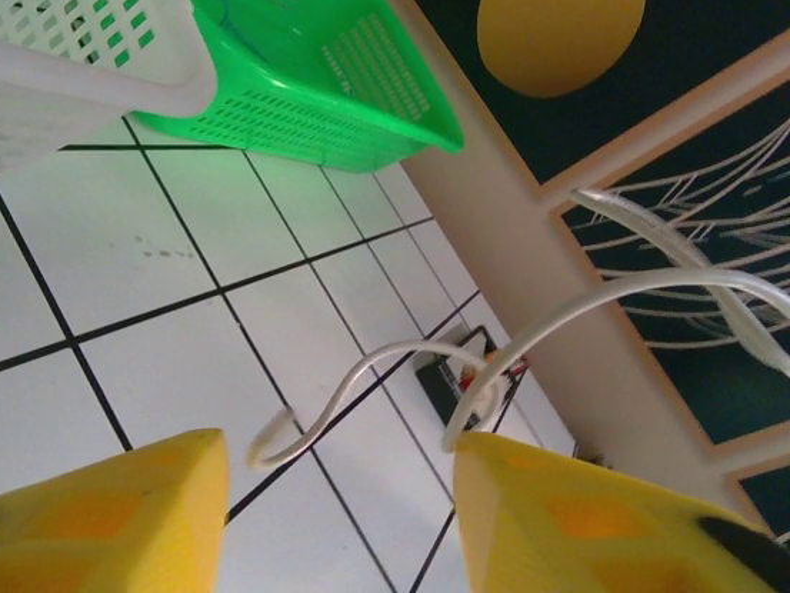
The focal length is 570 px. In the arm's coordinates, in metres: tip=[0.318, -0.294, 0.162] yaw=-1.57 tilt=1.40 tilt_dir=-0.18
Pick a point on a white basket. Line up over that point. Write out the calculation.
White basket: pixel (33, 25)
Where the gripper would land: below the image
Gap right in the image ≈ -0.096 m
Gap up in the image ≈ 0.218 m
Image right, in the arm's axes = (cos(yaw), sin(yaw)) = (cos(-1.57), sin(-1.57)) = (0.001, -1.000)
Image up, in the arm's axes = (-sin(yaw), cos(yaw)) = (1.000, 0.001)
Move = gap right × image right + gap up × image up = -0.096 × (0.001, -1.000) + 0.218 × (1.000, 0.001) = (0.218, 0.096) m
Goal = tip + move = (0.318, -0.294) + (0.218, 0.096) = (0.536, -0.198) m
Length of the move = √(0.218² + 0.096²) = 0.238 m
Lined up to begin with (within 0.02 m)? 0.238 ≥ 0.02, so no
